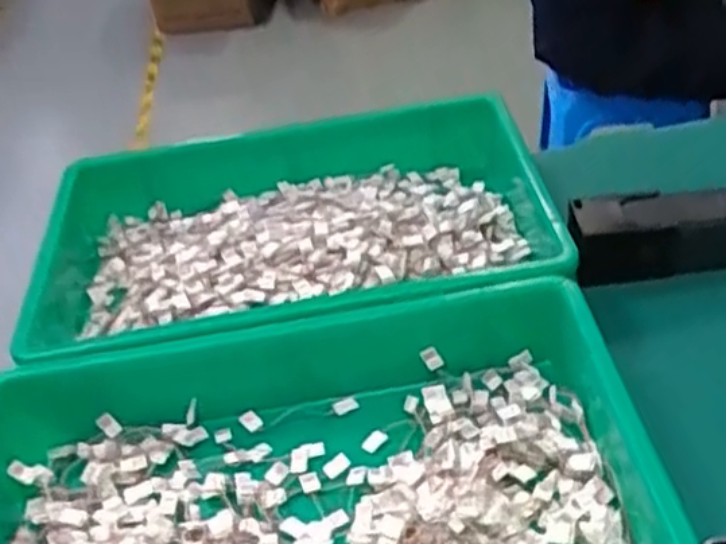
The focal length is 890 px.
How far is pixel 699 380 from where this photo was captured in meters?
0.812

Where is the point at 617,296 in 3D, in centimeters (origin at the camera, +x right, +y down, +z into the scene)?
(21.6, 2.1, 74.6)

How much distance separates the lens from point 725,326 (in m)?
0.796

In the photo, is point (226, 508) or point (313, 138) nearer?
point (226, 508)

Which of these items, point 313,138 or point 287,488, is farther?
point 313,138

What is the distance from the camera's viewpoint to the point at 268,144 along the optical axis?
840 millimetres

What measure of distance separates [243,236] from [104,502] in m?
0.262

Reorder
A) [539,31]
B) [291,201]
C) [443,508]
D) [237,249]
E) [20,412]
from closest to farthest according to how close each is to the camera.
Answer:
[443,508] → [20,412] → [237,249] → [291,201] → [539,31]

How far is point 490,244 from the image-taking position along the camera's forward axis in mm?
796

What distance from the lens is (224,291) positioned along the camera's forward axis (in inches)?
29.37

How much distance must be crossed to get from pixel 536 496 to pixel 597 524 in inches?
1.88

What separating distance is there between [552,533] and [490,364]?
162mm

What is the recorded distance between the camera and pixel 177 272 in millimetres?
781

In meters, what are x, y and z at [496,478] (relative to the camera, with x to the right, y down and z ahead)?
(0.089, 0.138, 0.592)

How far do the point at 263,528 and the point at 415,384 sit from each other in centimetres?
16.4

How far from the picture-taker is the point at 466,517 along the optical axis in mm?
548

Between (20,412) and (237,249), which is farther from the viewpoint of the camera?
(237,249)

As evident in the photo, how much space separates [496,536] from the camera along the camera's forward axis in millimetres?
555

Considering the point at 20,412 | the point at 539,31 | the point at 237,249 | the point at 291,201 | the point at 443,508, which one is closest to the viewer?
the point at 443,508

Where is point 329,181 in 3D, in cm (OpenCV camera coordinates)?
(-3.4, -9.1, 89.4)

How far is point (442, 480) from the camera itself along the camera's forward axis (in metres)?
0.599

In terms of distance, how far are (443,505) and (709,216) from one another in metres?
0.370

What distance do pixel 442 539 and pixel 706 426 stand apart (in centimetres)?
39.8
